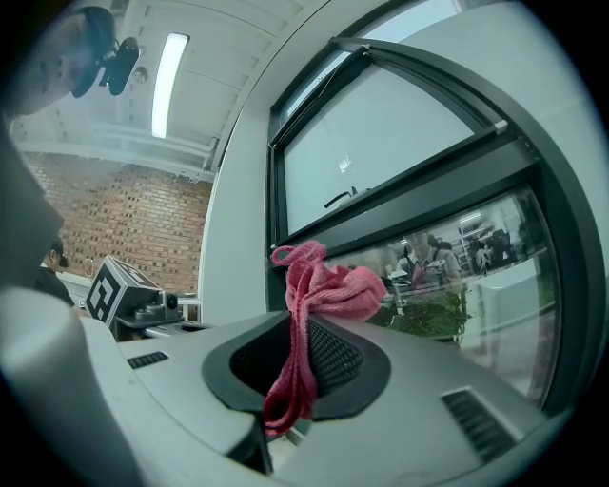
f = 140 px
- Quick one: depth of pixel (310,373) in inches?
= 3.4
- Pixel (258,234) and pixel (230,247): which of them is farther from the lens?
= pixel (258,234)
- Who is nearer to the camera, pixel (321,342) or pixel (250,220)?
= pixel (321,342)
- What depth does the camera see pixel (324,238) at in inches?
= 16.0
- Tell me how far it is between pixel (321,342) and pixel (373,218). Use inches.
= 11.2
